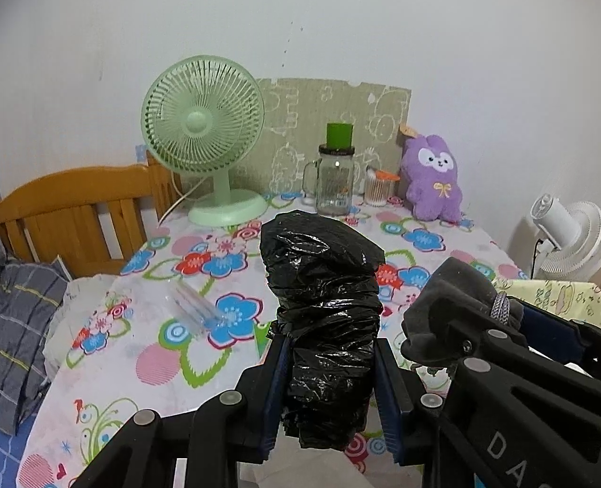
<question>Where along the depth axis is the spot at pixel (114, 230), counting from the camera?
(A) 3.51 metres
(B) 1.60 metres
(C) 0.73 metres</question>
<answer>C</answer>
<question>Where along the depth axis is the grey rolled cloth at pixel (451, 281), counting from the camera?
(A) 0.08 metres
(B) 0.13 metres</question>
<answer>B</answer>
<question>Where along the depth axis is the spot at pixel (425, 77), counting from the camera?
(A) 0.86 metres
(B) 0.57 metres</question>
<answer>B</answer>
